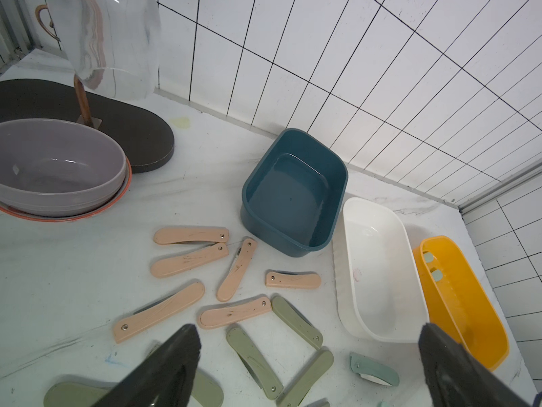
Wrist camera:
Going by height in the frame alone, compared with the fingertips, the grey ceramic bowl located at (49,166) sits higher.
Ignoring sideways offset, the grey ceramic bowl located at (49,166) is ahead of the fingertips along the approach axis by 7.7 inches.
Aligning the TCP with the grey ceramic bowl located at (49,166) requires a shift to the left.
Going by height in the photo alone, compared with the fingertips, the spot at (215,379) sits lower.
